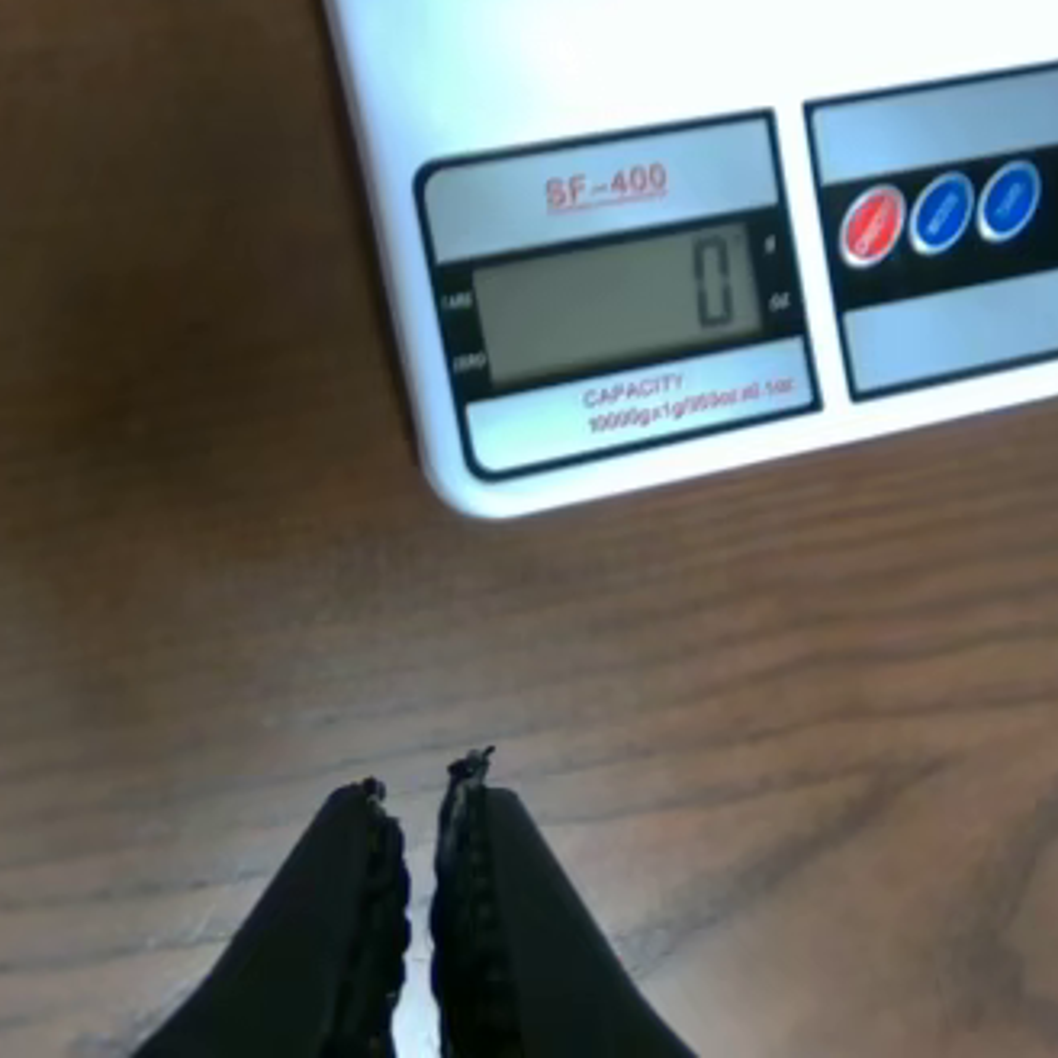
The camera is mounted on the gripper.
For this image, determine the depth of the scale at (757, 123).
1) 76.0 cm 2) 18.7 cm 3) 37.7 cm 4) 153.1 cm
2)

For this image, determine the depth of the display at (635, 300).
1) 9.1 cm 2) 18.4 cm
2)

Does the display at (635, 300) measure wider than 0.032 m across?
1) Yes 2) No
2)

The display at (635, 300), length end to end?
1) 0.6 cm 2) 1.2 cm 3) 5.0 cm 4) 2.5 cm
3)

